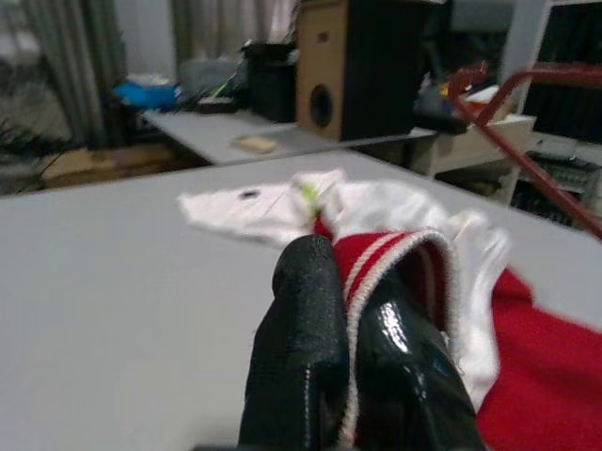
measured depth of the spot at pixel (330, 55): 36.8 inches
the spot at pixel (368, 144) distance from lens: 39.1 inches
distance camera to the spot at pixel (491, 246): 15.2 inches
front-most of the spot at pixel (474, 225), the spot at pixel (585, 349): the spot at pixel (585, 349)
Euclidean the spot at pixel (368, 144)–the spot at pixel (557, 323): 28.3 inches
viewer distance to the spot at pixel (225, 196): 24.6 inches
